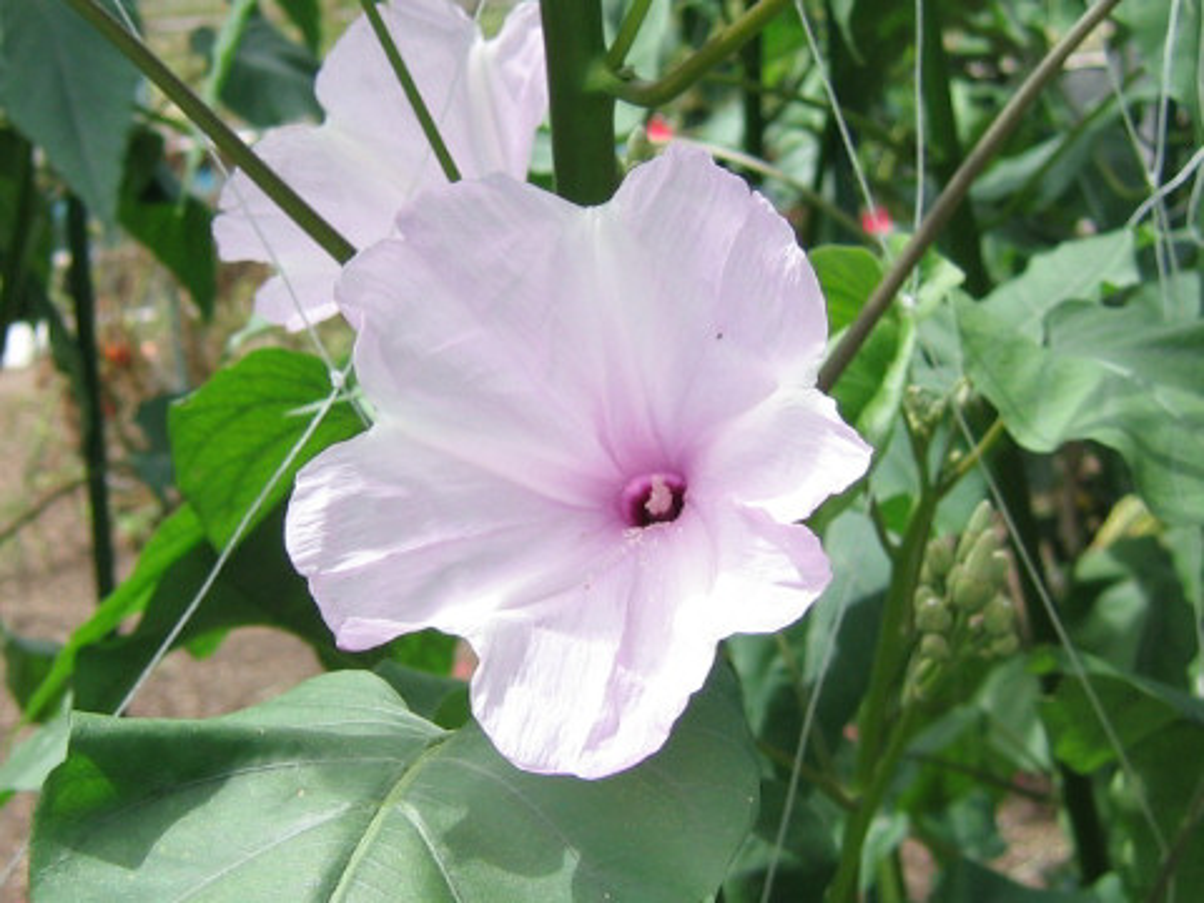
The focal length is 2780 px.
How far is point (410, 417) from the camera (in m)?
0.369
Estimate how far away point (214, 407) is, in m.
0.483
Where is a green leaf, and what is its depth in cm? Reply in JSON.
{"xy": [121, 600], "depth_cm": 50.0}
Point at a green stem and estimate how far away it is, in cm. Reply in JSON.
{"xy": [89, 397], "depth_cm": 69.1}
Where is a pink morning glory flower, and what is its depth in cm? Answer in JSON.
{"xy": [578, 450], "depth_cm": 37.5}
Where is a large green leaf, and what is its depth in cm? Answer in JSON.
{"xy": [252, 435], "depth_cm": 48.7}
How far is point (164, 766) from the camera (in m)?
0.383
